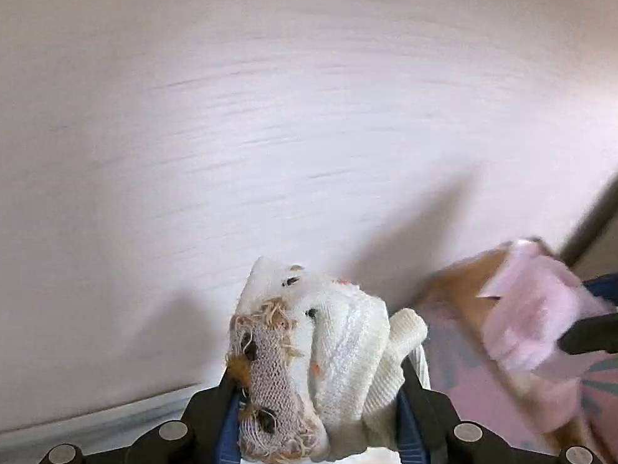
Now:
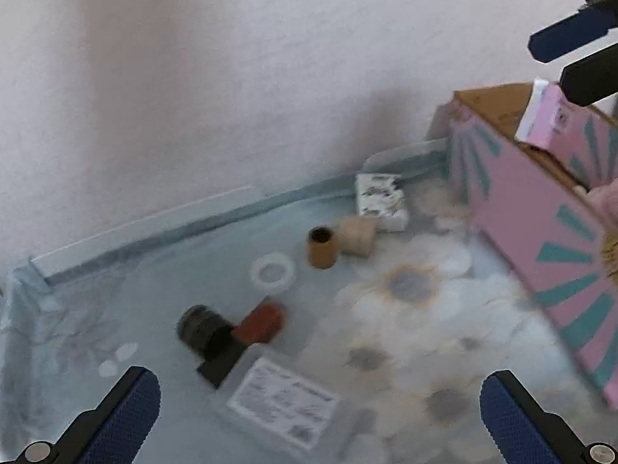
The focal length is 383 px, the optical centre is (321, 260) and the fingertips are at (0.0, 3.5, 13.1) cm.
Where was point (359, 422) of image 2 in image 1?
out of view
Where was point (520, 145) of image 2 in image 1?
[486, 359]
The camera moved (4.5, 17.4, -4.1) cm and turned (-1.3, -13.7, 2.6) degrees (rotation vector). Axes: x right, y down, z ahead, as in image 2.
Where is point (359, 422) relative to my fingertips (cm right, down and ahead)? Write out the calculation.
Match in image 1: out of view, so can't triangulate
Depth by eye ~ 25.6 cm
Right of the camera ~ 2.7 cm
Down from the camera ~ 11.6 cm
Offset = (right, down, depth) - fingertips = (2.7, 11.6, 25.6) - (0.0, 3.5, 13.1) = (2.7, 8.1, 12.5) cm
Between the fingers? no
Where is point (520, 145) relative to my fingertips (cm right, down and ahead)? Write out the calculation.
Match in image 1: (486, 359)
Lens distortion: too large to triangulate
Depth by eye ~ 28.2 cm
Right of the camera ~ 16.9 cm
Down from the camera ~ -9.7 cm
Offset = (right, down, depth) - fingertips = (16.9, -9.7, 28.2) - (0.0, 3.5, 13.1) = (16.9, -13.2, 15.1) cm
Between the fingers? no
